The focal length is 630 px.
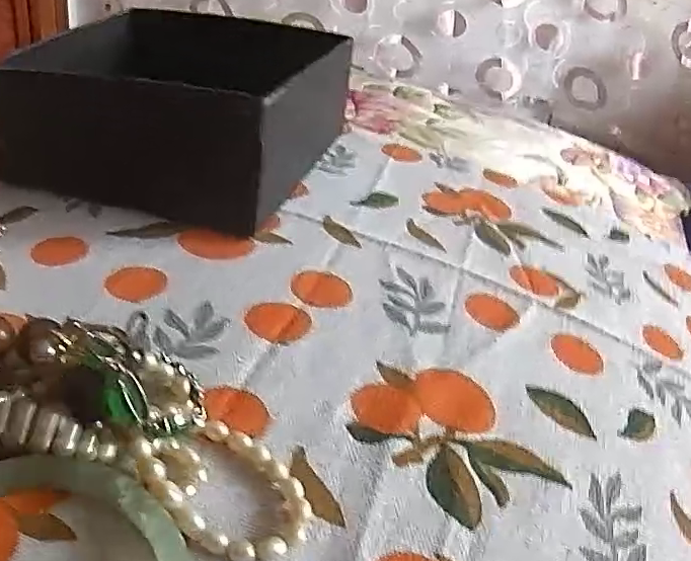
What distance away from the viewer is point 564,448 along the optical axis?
177 millimetres

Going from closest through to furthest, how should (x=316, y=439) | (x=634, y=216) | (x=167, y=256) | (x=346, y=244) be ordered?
(x=316, y=439)
(x=167, y=256)
(x=346, y=244)
(x=634, y=216)

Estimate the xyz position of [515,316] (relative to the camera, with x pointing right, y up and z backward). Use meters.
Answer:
(0.063, -0.010, -0.226)

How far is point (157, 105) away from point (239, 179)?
1.54 inches

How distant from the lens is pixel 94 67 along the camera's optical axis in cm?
29.7

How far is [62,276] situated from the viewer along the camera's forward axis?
19.9cm

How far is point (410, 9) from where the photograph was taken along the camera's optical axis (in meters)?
1.93

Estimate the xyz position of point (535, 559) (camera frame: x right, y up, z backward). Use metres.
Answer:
(0.052, -0.066, -0.143)

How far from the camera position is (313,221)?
0.827 ft

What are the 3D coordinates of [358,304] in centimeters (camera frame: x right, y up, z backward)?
(0.4, -0.8, -21.2)

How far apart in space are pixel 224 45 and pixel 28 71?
0.408 ft

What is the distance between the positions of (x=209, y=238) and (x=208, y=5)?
210.0 cm

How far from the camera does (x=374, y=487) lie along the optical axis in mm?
151

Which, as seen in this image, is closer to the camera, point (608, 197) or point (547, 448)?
point (547, 448)

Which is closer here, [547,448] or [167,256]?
[547,448]

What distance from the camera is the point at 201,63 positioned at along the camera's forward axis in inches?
12.64

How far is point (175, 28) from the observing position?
1.035 ft

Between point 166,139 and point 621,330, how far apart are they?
0.614ft

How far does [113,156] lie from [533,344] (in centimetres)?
16.8

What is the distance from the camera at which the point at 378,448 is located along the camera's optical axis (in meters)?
0.16

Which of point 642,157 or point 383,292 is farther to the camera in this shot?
point 642,157

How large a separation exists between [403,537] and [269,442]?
4.3 cm

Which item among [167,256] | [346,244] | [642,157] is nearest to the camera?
[167,256]
